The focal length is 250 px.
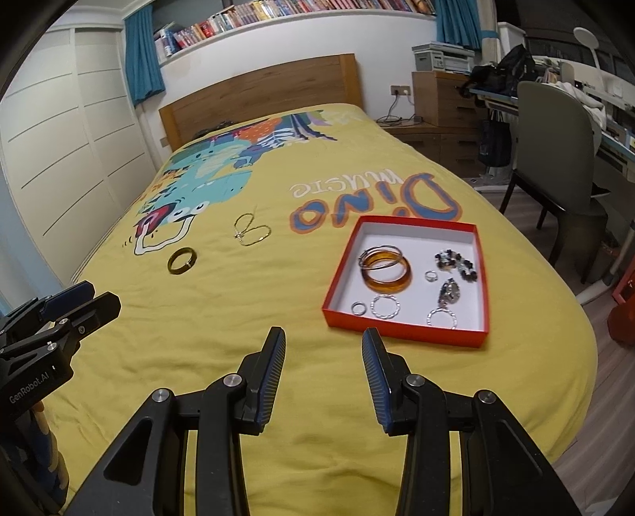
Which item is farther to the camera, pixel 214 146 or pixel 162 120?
pixel 162 120

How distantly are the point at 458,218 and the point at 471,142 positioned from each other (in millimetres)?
1563

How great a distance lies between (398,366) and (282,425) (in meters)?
0.196

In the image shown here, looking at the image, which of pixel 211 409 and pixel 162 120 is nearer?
pixel 211 409

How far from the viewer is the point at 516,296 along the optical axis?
26.6 centimetres

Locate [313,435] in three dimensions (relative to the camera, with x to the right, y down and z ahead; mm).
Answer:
(-5, 176, 198)

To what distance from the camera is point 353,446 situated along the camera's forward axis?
18.4cm

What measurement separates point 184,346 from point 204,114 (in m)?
1.876

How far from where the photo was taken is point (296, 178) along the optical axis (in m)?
0.690

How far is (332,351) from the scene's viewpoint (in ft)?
0.922

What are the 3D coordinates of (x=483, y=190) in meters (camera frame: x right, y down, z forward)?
(1.197, -0.505, 1.437)

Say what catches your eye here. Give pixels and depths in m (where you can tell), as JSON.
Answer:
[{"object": "pendant", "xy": [449, 294], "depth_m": 0.297}, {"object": "dark beaded bracelet", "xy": [456, 263]}, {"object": "amber bangle", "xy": [387, 273]}, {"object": "red box", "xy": [405, 331], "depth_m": 0.258}]

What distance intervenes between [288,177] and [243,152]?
591mm

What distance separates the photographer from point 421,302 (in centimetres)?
30.7

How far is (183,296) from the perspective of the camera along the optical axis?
1.323 ft

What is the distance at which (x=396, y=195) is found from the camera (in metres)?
0.509

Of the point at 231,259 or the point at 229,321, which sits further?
the point at 231,259

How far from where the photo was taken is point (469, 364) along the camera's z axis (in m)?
0.220
